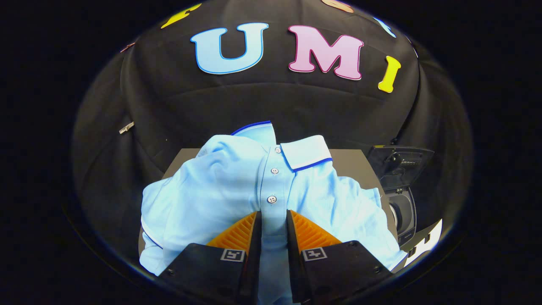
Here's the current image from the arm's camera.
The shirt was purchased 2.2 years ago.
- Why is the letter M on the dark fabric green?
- It is pink, not green.
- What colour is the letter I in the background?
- The letter I is yellow.
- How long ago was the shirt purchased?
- The shirt was purchased 2.2 years ago.
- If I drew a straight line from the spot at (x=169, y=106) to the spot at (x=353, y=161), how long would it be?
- approximately 80.2 centimeters
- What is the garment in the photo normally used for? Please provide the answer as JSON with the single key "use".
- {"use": "being worn on the upper body as clothing"}
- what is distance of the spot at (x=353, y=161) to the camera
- approximately 22.8 centimeters
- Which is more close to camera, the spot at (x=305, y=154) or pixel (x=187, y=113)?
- the spot at (x=305, y=154)
